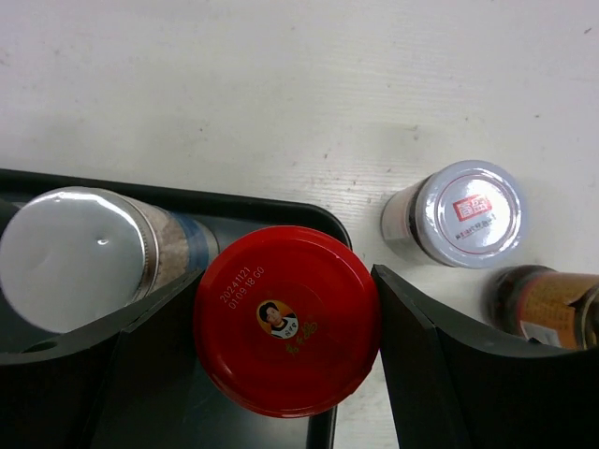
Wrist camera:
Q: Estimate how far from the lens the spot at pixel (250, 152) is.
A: It's 29.7 cm away.
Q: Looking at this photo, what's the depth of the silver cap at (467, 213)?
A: Roughly 20.3 cm from the viewpoint.
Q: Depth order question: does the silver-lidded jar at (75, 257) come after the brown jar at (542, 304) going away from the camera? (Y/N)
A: N.
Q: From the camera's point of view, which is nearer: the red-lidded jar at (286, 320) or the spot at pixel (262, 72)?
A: Looks like the red-lidded jar at (286, 320).
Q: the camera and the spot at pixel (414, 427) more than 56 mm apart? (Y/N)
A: Y.
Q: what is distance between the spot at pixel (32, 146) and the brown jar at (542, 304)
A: Looks like 38.9 cm.
